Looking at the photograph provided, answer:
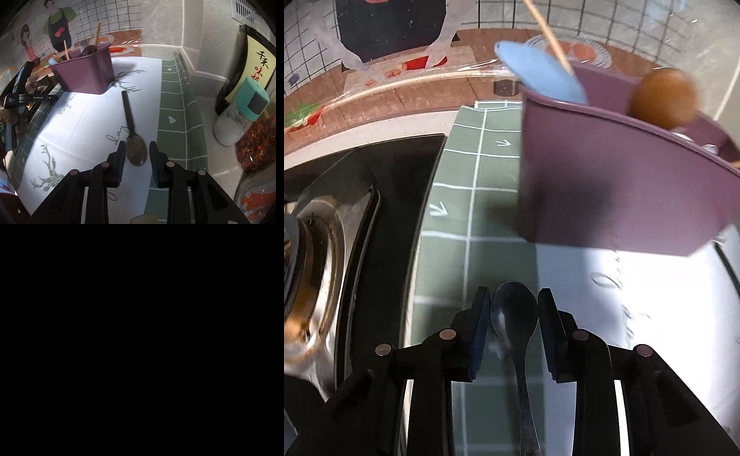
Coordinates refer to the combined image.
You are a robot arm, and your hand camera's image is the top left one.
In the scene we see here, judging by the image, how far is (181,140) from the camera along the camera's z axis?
15.8 cm

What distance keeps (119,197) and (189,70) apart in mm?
267

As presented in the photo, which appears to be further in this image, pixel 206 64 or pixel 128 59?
pixel 128 59

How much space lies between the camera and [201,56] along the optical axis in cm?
15.8

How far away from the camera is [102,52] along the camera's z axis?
19.0 cm

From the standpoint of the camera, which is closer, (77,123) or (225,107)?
(225,107)

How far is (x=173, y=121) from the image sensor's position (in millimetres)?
182

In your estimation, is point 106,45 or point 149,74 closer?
point 106,45

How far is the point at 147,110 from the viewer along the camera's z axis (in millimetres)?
202

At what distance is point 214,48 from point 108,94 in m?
0.258

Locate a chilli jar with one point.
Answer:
[257,144]

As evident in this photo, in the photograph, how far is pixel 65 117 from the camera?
21.5 cm

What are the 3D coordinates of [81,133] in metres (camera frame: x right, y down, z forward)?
(-0.108, 0.032, 0.182)

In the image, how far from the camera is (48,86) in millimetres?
316

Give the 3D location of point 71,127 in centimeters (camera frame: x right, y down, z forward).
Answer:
(-14.0, 2.3, 19.2)

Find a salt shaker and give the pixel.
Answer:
[239, 115]

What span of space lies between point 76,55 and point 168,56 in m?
0.312

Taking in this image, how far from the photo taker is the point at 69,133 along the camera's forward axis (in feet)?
0.601

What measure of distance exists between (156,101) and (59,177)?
0.794 ft
